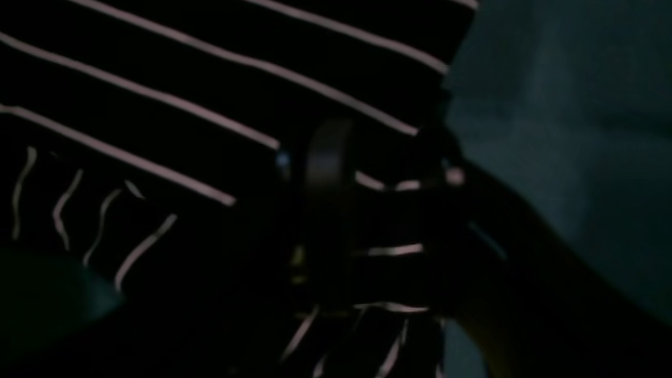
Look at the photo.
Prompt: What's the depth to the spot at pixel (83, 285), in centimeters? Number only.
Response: 24.0

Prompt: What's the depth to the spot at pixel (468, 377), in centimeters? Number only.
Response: 20.4

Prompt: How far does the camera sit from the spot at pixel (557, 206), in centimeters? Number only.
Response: 19.8

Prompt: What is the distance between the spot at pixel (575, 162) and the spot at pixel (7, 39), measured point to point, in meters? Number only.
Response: 0.256

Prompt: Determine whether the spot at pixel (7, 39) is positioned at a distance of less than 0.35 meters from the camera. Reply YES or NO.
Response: YES

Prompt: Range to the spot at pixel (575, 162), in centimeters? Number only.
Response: 19.6

